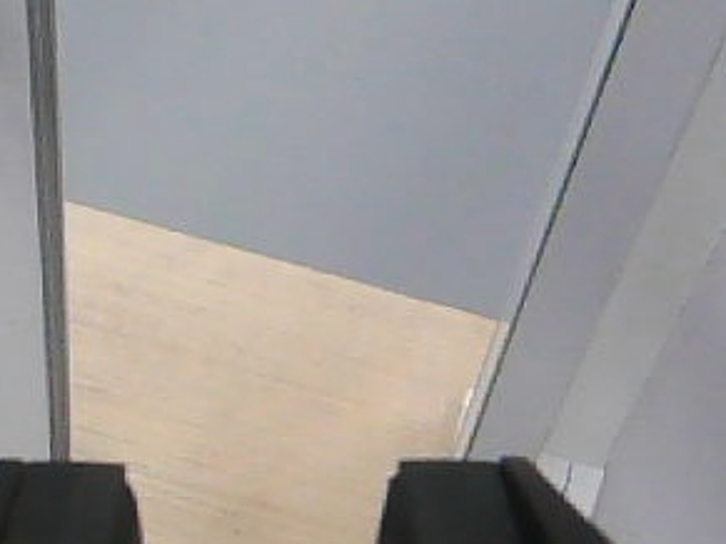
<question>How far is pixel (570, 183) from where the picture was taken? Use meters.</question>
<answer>approx. 0.493m</answer>
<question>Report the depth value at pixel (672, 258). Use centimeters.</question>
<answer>approx. 51.5cm</answer>
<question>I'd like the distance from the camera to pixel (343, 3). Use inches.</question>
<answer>approx. 73.1in</answer>
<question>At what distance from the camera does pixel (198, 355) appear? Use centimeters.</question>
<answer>approx. 134.9cm</answer>
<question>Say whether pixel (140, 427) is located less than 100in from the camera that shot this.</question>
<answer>yes</answer>
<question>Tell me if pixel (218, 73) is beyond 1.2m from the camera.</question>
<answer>yes</answer>
